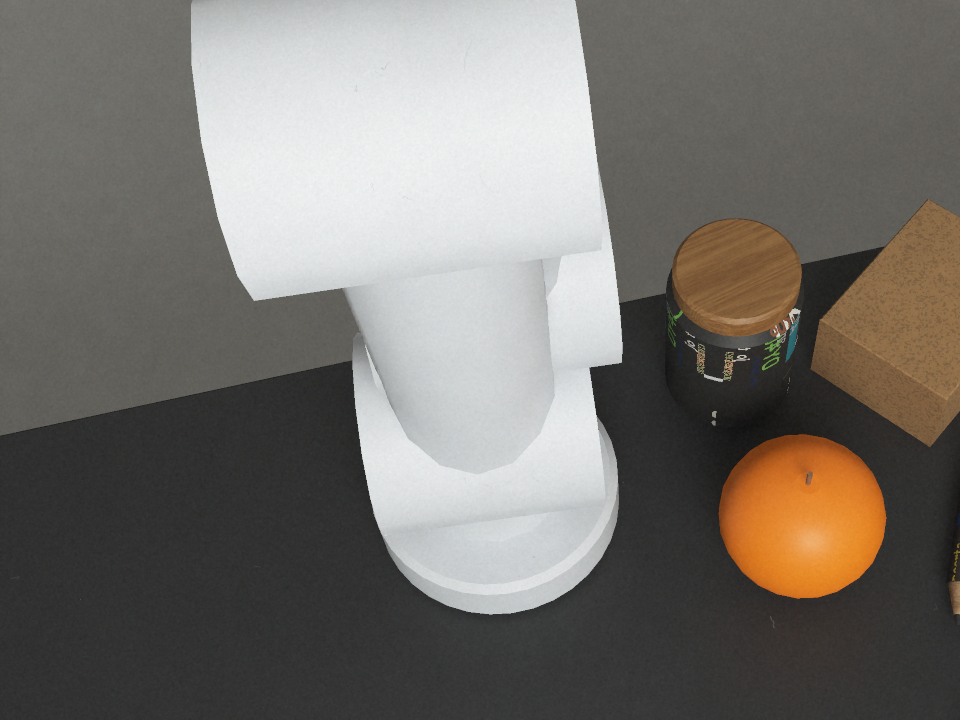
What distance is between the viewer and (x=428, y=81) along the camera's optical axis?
0.398 meters

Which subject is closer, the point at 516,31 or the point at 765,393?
the point at 516,31

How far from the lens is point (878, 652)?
2.379 feet

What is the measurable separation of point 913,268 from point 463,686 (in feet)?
1.056

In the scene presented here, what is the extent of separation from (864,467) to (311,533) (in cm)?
29.2

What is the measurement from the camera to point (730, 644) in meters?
0.735

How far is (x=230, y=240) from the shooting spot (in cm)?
41.4

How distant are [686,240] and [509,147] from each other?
342 mm

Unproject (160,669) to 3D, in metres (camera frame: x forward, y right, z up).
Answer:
(0.759, -0.166, -0.161)

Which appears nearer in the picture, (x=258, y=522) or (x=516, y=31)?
(x=516, y=31)

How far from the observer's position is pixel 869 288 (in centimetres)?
77.0

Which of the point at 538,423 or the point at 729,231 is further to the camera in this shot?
the point at 729,231

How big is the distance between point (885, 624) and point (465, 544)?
214mm

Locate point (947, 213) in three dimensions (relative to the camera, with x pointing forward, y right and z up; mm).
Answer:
(789, 253, 79)

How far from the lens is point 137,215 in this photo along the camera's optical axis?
6.057 feet

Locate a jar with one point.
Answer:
[732, 321]

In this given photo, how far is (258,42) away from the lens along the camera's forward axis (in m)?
0.403

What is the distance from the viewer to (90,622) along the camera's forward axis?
77.6 centimetres
